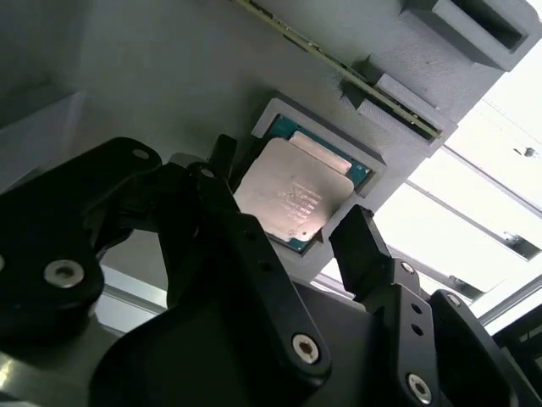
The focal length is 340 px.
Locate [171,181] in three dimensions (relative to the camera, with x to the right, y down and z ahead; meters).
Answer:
(-0.031, -0.007, 0.107)

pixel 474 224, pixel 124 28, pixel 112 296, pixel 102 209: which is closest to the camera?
pixel 102 209

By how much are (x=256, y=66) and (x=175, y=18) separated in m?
0.034

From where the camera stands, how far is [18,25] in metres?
0.126

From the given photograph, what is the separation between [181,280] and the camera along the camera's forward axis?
9.5cm

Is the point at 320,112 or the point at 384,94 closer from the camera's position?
the point at 384,94

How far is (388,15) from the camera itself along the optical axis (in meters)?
0.121

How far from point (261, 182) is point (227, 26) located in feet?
0.202

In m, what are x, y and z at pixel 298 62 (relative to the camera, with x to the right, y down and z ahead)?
(0.011, -0.055, 0.131)

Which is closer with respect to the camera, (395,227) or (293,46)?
(293,46)

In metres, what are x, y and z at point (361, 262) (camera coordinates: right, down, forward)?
(0.034, 0.023, 0.125)

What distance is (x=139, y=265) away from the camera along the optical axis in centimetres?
18.9

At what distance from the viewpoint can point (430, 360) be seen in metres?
0.075

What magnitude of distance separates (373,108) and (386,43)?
0.030 metres

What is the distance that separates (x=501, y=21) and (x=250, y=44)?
3.29 inches

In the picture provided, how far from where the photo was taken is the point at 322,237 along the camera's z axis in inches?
6.50

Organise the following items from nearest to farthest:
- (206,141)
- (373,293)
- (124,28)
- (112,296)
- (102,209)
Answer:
(102,209) < (373,293) < (124,28) < (206,141) < (112,296)

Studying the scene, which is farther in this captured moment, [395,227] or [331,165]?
[395,227]

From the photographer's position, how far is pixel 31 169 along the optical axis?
0.432 ft

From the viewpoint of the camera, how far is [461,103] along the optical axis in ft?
0.449

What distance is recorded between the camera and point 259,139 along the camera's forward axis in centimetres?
14.2

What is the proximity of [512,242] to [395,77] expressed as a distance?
0.124 meters

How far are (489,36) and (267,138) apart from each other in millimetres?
81
